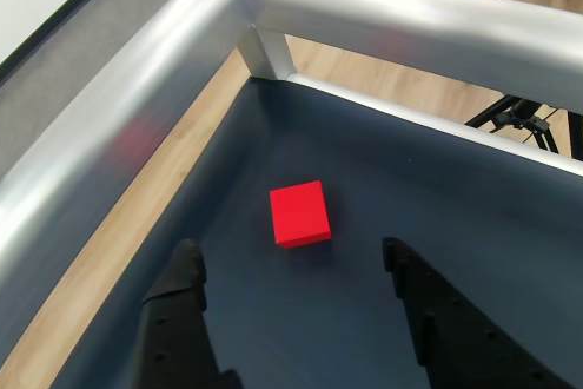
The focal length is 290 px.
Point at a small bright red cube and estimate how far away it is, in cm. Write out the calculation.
Location: (298, 215)
Opposite edges: (272, 221), (326, 209)
Size in the image = √((326 − 272)² + (221 − 209)²) = 55 px
Real size ≈ 3.0 cm
Depth = focal length × real size ÷ size in the image = 290 × 3.0 ÷ 55 = 15.8 cm
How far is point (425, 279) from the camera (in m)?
0.094
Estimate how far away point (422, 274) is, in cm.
9.7
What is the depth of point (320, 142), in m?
0.206
